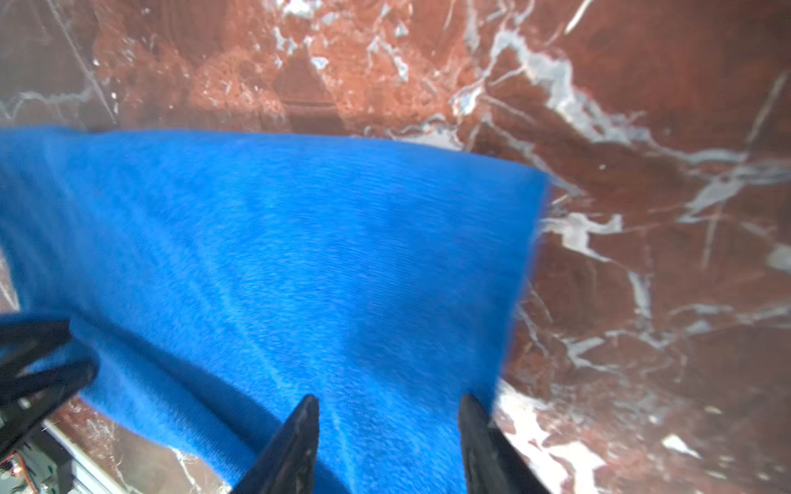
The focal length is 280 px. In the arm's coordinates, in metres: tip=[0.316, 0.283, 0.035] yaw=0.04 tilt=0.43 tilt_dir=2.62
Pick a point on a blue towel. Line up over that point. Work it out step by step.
Blue towel: pixel (256, 271)
Going straight down, the gripper lands at: (394, 380)
Gap right in the picture: about -0.060 m
Gap up in the picture: about 0.034 m
Picture right, in the arm's axes = (cos(yaw), sin(yaw)) = (cos(0.04), sin(0.04)) = (0.999, 0.040)
Picture up, in the arm's axes = (-sin(yaw), cos(yaw)) = (-0.040, 0.999)
Move = gap right * picture right + gap up * picture up = -0.060 * (0.999, 0.040) + 0.034 * (-0.040, 0.999) = (-0.061, 0.032) m
New position = tip + move = (0.316, 0.283) + (-0.061, 0.032) = (0.255, 0.315) m
Distance to move = sqrt((-0.061)^2 + 0.032^2) = 0.069 m
Lined up already (within 0.02 m)? 0.069 >= 0.02, so no
